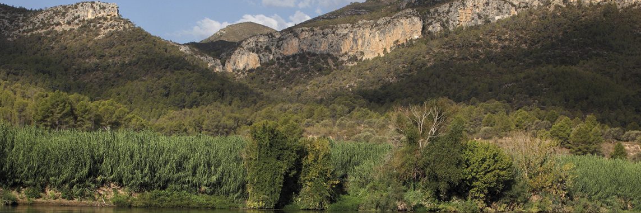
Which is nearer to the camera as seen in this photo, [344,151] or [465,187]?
[465,187]

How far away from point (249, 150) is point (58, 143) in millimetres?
15259

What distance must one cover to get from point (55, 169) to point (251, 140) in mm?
15721

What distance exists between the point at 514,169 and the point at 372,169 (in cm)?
1270

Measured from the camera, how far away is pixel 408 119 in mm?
63971

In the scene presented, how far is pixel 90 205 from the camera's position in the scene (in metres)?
55.3

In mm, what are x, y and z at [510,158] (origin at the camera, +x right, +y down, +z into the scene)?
(16762, 4592, 63409)

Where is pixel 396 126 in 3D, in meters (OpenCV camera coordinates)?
(6.93, 1.83, 65.23)

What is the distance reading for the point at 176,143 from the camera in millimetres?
63648

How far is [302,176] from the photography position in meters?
60.6

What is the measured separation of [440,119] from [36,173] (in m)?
33.6

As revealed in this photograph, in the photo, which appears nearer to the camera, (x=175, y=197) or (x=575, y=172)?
(x=175, y=197)

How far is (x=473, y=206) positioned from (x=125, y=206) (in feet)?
92.4

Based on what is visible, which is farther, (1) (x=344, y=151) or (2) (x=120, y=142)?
(1) (x=344, y=151)

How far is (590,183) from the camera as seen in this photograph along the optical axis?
2683 inches

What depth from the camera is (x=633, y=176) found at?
7114cm

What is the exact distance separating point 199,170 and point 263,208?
634cm

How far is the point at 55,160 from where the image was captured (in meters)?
55.5

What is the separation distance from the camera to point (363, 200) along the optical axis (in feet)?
206

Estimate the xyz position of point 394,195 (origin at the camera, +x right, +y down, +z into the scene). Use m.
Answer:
(6.16, 7.44, 60.17)

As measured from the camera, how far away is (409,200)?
198 ft
